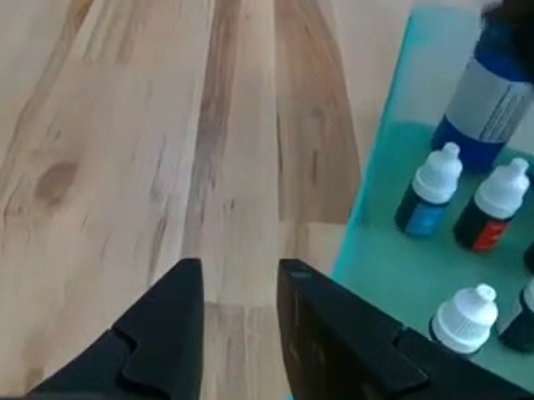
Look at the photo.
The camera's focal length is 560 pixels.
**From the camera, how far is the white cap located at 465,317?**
0.191 metres.

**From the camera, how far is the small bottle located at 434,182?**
0.239 metres.

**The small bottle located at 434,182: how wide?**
About 0.017 metres, judging by the image.

